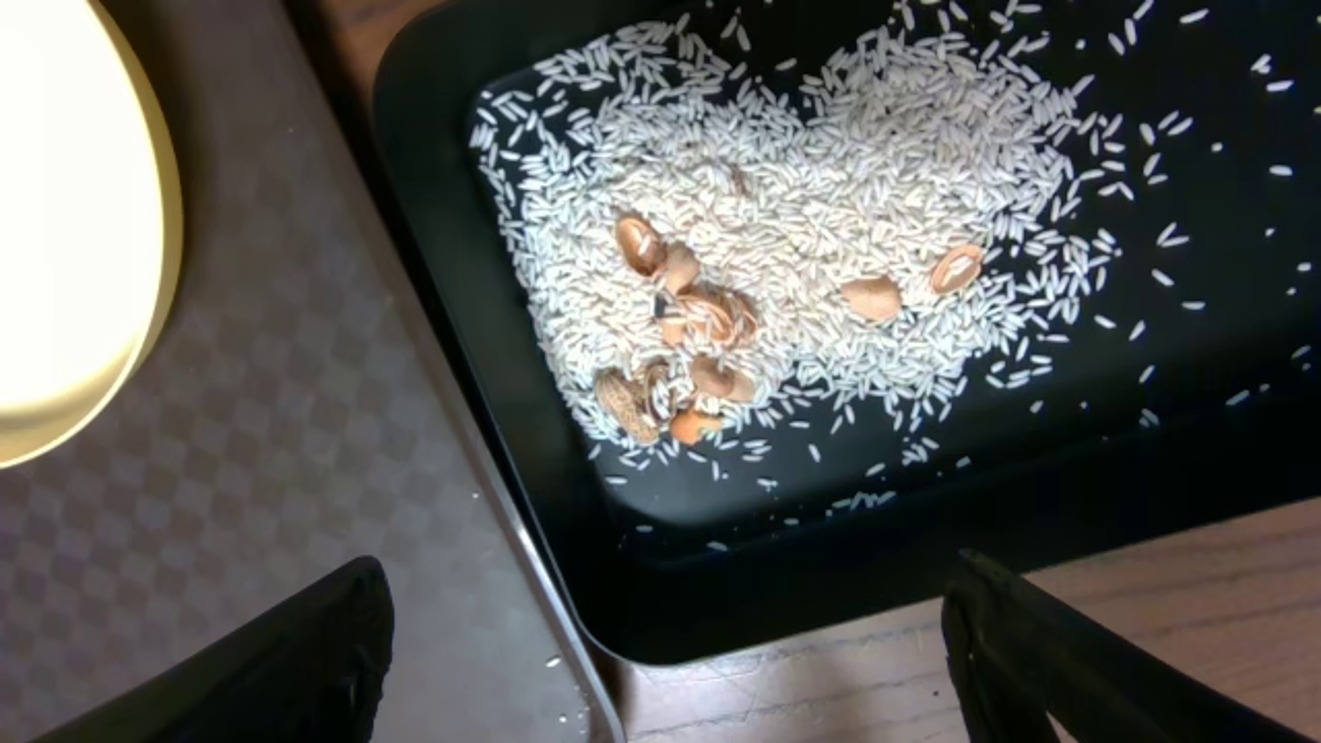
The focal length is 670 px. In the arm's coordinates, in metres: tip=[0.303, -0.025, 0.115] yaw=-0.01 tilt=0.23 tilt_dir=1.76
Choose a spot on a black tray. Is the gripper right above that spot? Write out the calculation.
Black tray: pixel (1084, 483)
Going straight down, the gripper lands at: (673, 402)
Error right in the image ≈ 0.129 m
Error up in the image ≈ -0.023 m
Image right, in the arm's axes = (cos(yaw), sin(yaw)) = (cos(-0.01), sin(-0.01)) = (1.000, -0.010)
Image up, in the arm's axes = (-sin(yaw), cos(yaw)) = (0.010, 1.000)
Move = error right × image right + error up × image up = 0.129 × (1.000, -0.010) + (-0.023) × (0.010, 1.000) = (0.129, -0.024) m
Target = tip + move = (0.303, -0.025) + (0.129, -0.024) = (0.432, -0.049) m
Length of the move = √(0.129² + (-0.024)²) = 0.131 m
Lined up (within 0.02 m)? 0.131 ≥ 0.02, so no
